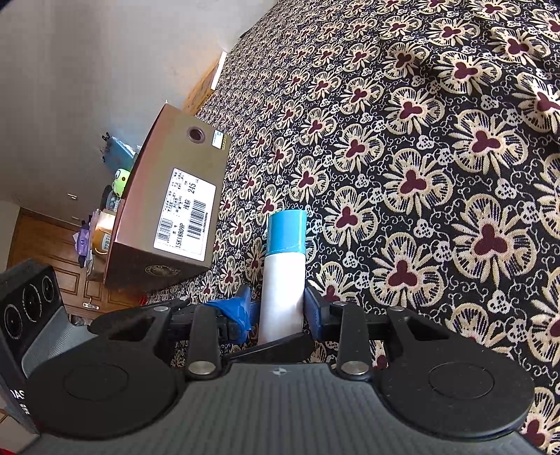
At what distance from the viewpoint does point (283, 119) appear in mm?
254

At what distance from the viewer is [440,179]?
11.6cm

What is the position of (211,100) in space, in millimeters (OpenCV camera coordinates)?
(-158, -291, 533)

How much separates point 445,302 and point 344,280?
6.3 centimetres

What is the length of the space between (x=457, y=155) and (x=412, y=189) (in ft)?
0.105

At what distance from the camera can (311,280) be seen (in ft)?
0.553

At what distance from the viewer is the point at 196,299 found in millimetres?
303

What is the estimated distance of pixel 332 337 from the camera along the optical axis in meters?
0.094

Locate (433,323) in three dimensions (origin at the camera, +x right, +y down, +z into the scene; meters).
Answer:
(0.050, 0.032, 0.072)

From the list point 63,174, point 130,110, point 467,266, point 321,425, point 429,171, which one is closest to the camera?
point 321,425

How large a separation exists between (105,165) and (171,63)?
790mm

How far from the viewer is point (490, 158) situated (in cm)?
9.2

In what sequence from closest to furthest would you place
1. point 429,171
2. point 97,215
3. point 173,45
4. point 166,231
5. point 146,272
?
point 429,171
point 166,231
point 146,272
point 173,45
point 97,215

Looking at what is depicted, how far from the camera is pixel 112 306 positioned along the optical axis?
2.166 metres

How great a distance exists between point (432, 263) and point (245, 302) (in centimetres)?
9.1

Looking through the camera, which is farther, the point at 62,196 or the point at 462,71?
the point at 62,196

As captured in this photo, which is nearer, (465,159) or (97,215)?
(465,159)

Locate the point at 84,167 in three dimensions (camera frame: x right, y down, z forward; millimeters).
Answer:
(-1095, -341, 1122)

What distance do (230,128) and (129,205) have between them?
208 millimetres

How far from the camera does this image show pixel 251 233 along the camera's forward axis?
9.62 inches

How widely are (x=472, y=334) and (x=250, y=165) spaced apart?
261 millimetres

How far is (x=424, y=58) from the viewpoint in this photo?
12.8 centimetres

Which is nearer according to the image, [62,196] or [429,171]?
[429,171]
